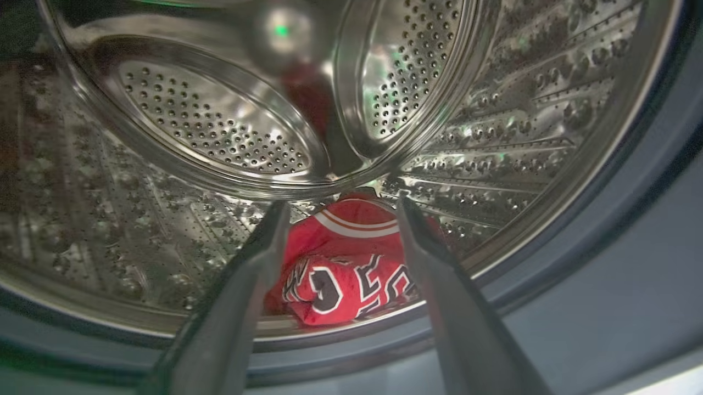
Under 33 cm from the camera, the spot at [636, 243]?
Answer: yes
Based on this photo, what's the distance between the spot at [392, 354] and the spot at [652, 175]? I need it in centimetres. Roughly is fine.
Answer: 20 cm
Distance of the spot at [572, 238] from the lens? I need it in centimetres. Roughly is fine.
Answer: 17 cm
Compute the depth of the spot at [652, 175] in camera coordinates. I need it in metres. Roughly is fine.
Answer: 0.13 m
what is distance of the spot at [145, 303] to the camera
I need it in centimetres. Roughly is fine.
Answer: 17 cm
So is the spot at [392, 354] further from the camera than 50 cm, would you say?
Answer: no
